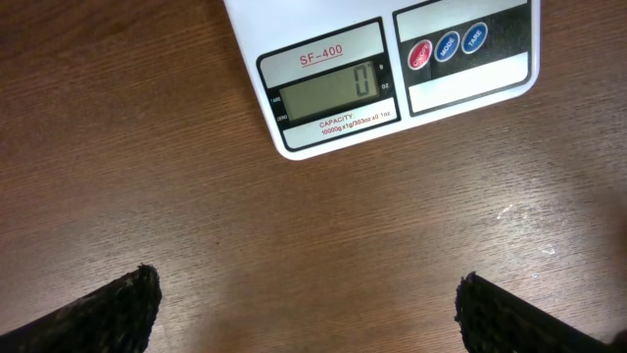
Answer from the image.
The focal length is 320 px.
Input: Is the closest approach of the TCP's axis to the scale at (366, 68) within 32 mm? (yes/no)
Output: No
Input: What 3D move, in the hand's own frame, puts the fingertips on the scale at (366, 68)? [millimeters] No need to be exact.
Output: 29 to the right, then 50 up, then 108 forward
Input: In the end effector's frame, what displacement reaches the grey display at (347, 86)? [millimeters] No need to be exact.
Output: 19 to the right, then 40 up, then 107 forward
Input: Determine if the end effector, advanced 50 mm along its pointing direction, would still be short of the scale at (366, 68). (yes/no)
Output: Yes
